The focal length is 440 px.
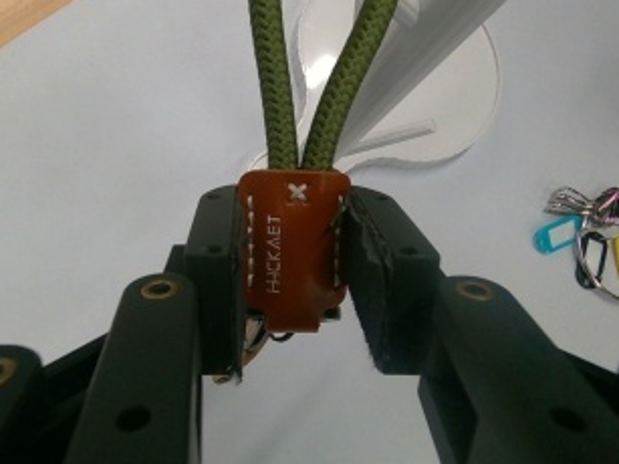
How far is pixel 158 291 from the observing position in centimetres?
7.3

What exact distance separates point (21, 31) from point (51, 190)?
0.13 metres

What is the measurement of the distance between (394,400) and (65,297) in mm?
224

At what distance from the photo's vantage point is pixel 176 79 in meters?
0.29

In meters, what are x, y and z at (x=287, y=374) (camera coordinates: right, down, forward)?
(-0.015, 0.092, 0.285)

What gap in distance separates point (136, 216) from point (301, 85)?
150 mm

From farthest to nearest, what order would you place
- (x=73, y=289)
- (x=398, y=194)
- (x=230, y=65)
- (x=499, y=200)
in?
(x=499, y=200), (x=398, y=194), (x=230, y=65), (x=73, y=289)

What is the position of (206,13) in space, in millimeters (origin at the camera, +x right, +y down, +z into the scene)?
(-75, -159, 309)

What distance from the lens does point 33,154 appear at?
259 millimetres

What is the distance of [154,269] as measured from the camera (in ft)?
0.89

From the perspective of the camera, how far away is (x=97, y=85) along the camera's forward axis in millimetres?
278

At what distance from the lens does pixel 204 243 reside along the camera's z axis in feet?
0.26

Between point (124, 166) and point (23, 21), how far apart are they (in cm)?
13.5

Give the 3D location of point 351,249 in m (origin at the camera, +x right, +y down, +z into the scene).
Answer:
(0.009, 0.004, 0.094)

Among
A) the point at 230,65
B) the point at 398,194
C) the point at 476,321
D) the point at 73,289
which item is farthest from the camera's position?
the point at 398,194

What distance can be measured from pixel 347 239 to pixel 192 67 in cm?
25.1

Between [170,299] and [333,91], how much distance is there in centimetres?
5.6

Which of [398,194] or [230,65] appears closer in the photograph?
[230,65]

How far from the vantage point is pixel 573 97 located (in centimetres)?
39.6

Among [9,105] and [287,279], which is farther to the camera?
[9,105]

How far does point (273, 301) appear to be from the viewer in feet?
0.31

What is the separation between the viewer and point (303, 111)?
0.31 m

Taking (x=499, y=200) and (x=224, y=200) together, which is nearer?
(x=224, y=200)
